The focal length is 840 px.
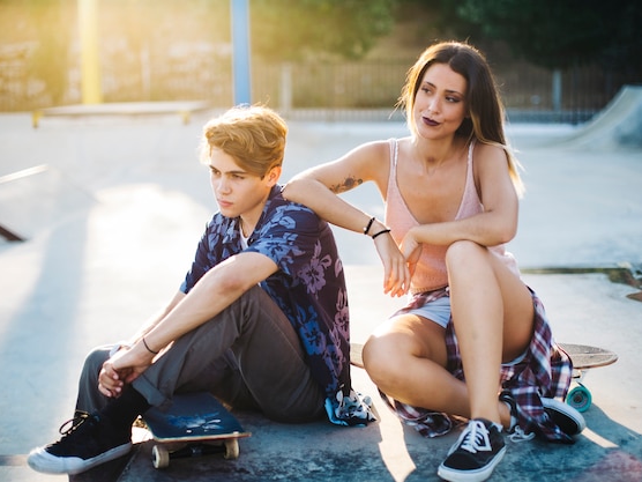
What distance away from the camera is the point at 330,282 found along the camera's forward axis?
108 inches

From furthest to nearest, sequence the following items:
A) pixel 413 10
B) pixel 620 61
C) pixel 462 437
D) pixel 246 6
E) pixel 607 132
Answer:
pixel 413 10 → pixel 620 61 → pixel 607 132 → pixel 246 6 → pixel 462 437

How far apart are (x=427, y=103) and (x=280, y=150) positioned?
539mm

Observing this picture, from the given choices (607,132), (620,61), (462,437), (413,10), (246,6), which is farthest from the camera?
(413,10)

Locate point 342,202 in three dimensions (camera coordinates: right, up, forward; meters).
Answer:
(0.08, 0.13, 2.95)

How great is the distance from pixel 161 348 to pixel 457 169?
47.9 inches

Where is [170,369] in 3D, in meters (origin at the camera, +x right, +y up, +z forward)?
(-0.44, -0.37, 2.43)

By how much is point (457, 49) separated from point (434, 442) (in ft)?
4.24

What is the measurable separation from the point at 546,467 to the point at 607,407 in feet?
1.96

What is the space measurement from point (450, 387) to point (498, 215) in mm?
580

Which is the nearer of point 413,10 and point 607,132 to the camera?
point 607,132

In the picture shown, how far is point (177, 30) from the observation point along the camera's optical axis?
2586 centimetres

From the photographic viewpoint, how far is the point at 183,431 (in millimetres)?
2449

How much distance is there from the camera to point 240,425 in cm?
256

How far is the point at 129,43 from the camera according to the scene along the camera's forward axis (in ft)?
85.1

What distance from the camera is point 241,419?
2888 millimetres

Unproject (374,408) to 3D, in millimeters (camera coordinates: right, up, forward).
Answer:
(192, -600, 2997)

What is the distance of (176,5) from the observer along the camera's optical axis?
23734mm

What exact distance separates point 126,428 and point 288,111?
1877 centimetres

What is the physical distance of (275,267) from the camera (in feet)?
8.24

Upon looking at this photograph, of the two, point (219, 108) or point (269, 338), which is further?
point (219, 108)

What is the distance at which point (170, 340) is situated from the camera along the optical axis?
2.43m

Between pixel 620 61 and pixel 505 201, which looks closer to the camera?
pixel 505 201
